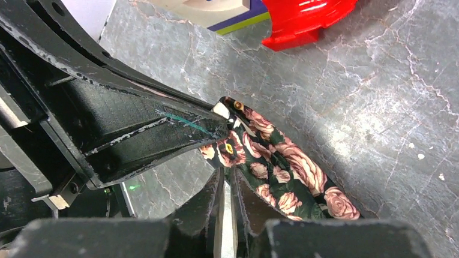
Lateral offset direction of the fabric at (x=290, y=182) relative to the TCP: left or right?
right
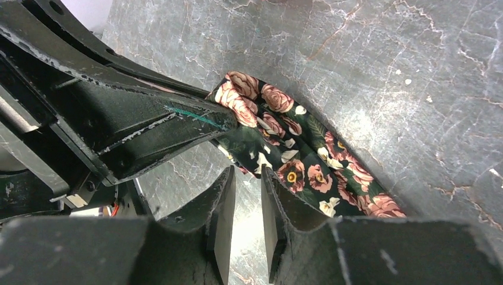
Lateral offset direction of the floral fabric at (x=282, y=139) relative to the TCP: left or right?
right
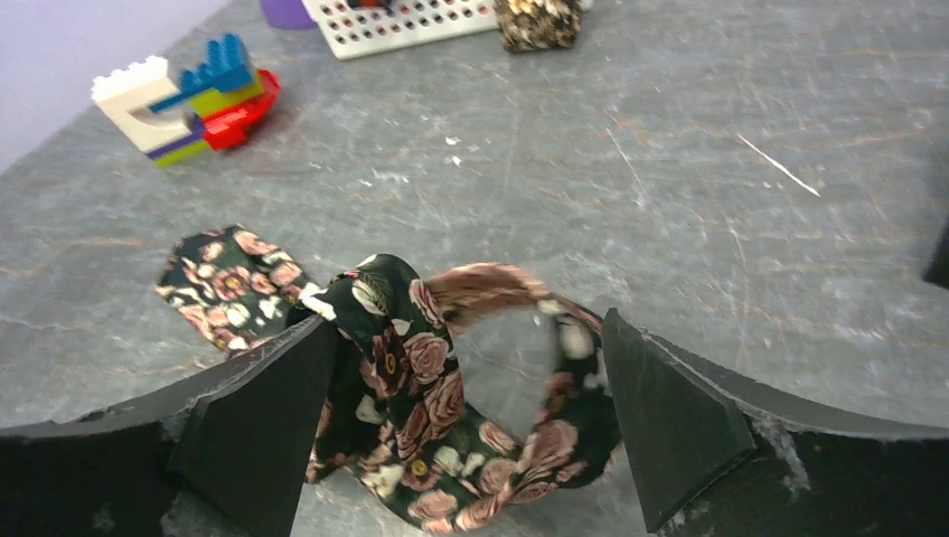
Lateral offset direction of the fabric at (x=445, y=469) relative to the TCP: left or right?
left
